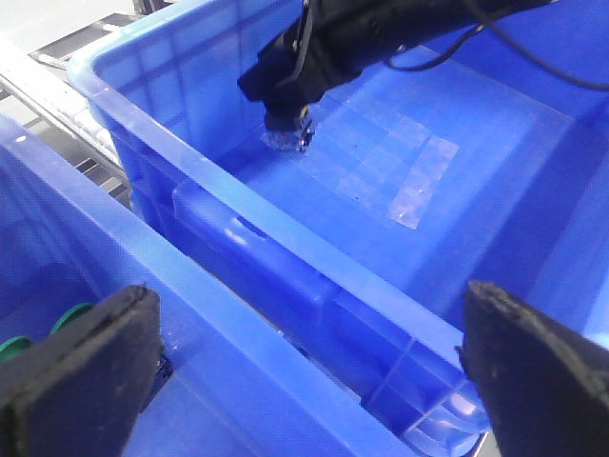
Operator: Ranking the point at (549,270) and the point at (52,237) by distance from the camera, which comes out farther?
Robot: The point at (549,270)
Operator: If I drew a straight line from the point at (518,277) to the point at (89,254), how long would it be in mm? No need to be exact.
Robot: 339 millimetres
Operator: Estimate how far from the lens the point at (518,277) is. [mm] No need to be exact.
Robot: 407 millimetres
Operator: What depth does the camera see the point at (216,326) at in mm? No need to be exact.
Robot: 193 millimetres
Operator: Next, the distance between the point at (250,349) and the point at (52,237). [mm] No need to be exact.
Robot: 202 millimetres
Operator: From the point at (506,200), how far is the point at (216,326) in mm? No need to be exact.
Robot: 359 millimetres
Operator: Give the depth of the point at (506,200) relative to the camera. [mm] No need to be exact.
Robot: 460 millimetres
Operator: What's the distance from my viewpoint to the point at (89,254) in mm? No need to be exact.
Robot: 274 millimetres
